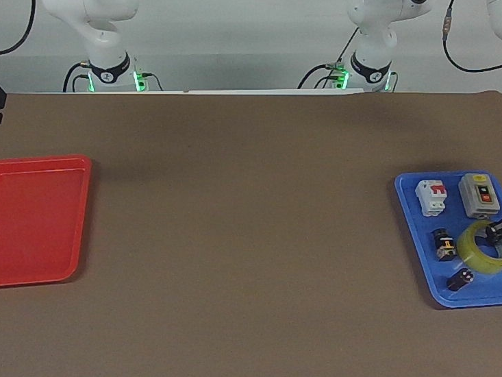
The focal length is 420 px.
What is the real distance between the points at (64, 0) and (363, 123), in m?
0.86
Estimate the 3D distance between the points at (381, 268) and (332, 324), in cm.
17.5
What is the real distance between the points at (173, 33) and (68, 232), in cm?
110.5
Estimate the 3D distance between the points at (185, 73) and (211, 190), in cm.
107.0
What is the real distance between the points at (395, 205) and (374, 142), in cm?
20.0
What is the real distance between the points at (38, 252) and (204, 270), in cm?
37.4
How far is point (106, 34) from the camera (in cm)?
119.6
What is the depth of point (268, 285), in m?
0.91
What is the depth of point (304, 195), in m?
1.04
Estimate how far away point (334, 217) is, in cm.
100.9
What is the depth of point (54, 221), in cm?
98.5
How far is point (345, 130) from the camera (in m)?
1.18
